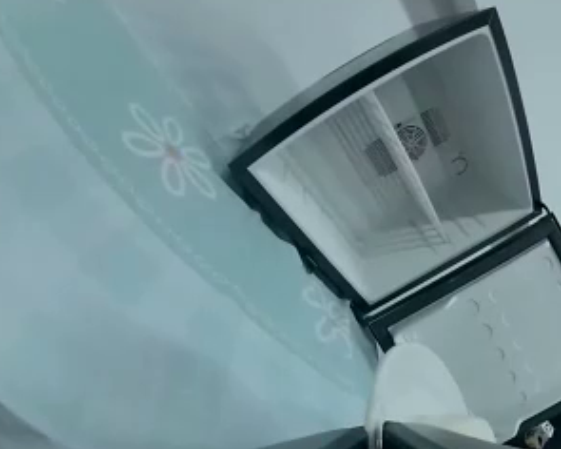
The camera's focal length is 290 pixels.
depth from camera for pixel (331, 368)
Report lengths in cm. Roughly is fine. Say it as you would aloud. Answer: thirty-seven centimetres
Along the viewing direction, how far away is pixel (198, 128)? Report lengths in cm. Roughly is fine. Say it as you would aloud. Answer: fifty centimetres
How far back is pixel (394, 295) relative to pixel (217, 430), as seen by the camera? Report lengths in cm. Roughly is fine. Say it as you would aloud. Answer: thirty-five centimetres
